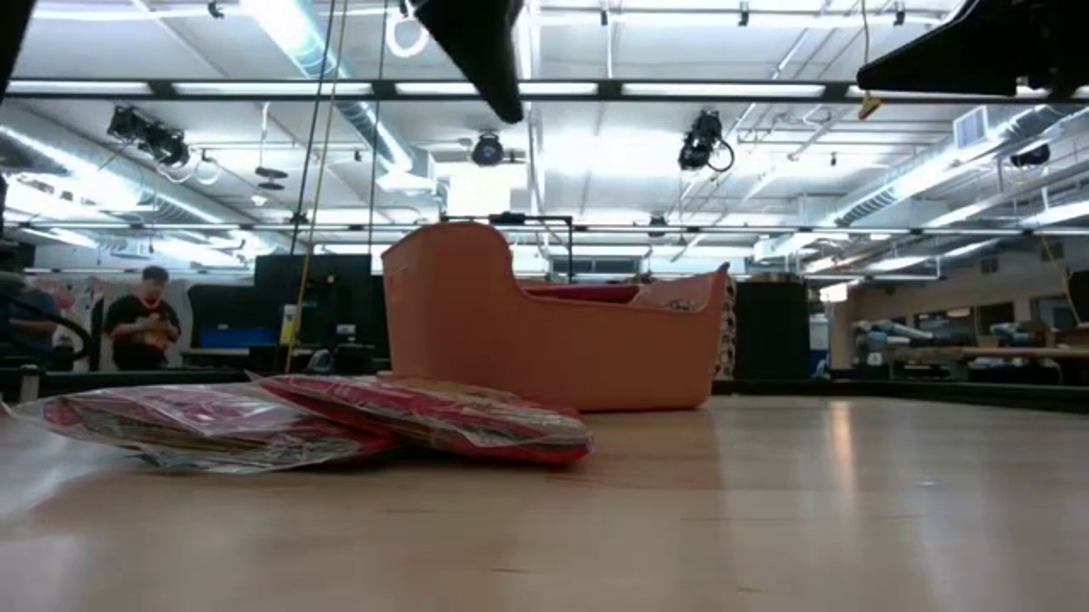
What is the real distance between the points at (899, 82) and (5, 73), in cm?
57.9
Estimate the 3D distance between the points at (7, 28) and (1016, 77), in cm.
60.9
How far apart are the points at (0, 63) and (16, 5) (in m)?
0.04
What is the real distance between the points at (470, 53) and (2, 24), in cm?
32.6
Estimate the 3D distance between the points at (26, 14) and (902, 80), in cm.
56.8
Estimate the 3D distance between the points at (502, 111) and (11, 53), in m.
0.34
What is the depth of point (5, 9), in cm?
36.7
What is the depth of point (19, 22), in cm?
37.5
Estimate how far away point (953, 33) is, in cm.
29.9
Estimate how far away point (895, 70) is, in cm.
32.6
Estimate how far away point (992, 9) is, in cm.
27.5
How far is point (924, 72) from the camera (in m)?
0.32
